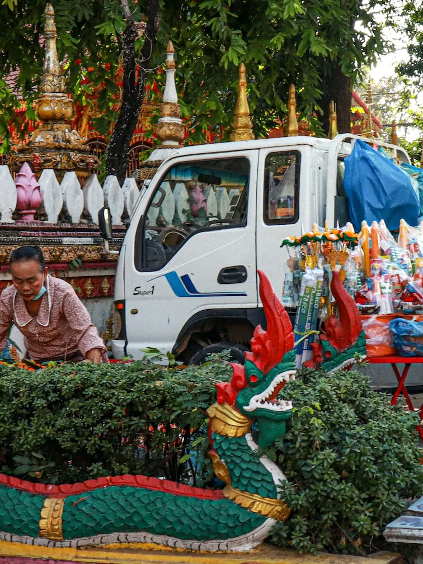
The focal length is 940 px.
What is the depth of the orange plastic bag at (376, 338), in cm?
562.1
